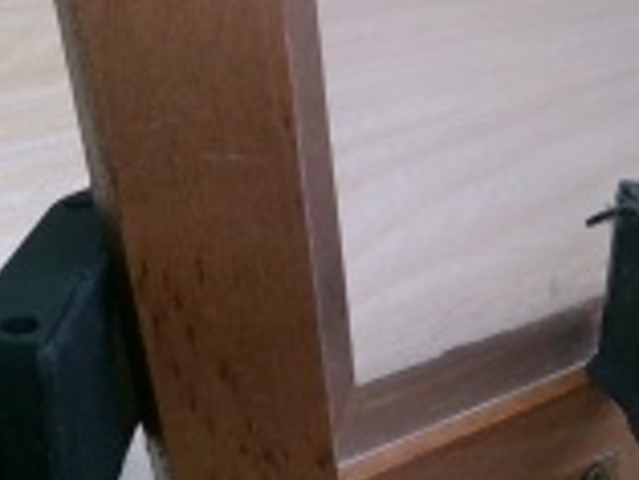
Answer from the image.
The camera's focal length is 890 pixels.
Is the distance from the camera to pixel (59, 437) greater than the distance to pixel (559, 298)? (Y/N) N
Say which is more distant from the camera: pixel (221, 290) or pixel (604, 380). I'd go with pixel (604, 380).
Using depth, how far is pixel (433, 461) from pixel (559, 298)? My estimate is 28 millimeters.
